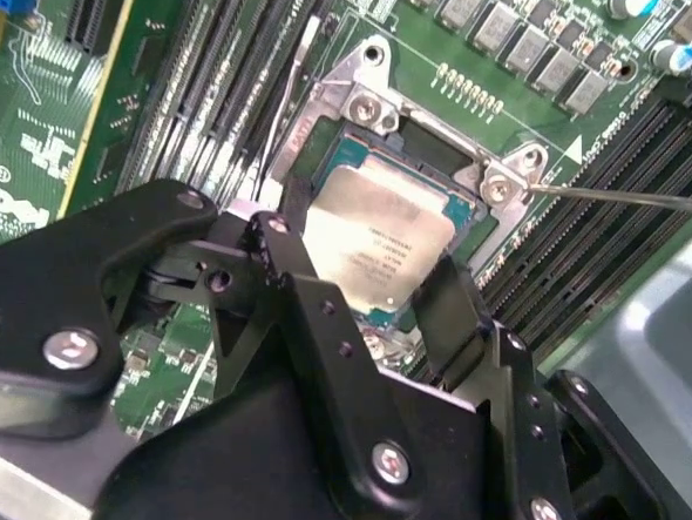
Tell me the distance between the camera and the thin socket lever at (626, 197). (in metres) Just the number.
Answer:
0.107
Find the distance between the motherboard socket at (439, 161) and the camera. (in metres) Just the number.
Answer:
0.140
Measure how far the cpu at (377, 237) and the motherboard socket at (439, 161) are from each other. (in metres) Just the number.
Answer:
0.030
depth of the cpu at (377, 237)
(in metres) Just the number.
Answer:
0.145
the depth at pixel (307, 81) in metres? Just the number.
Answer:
0.130
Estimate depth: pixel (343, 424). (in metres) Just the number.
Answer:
0.063
